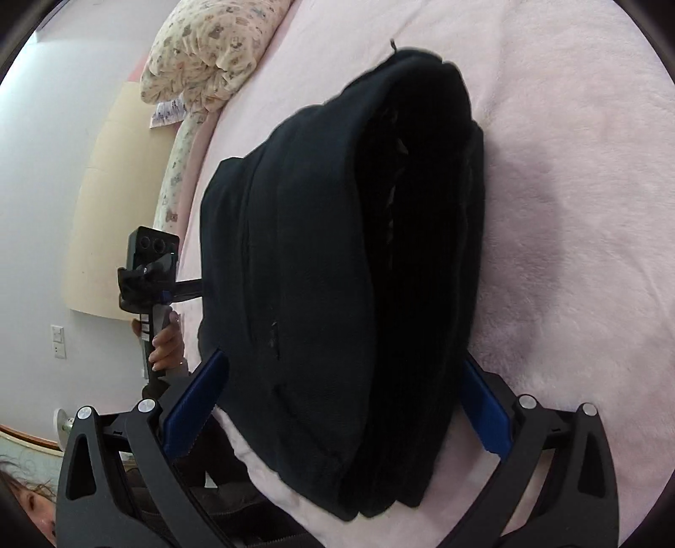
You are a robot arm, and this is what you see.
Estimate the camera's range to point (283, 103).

Around 29.2 centimeters.

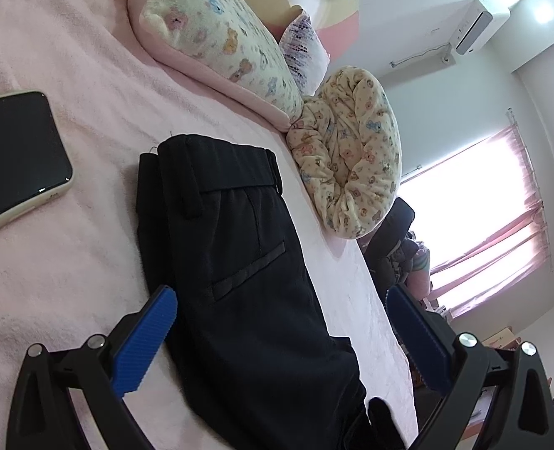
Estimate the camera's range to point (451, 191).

Around 211.3 centimeters.

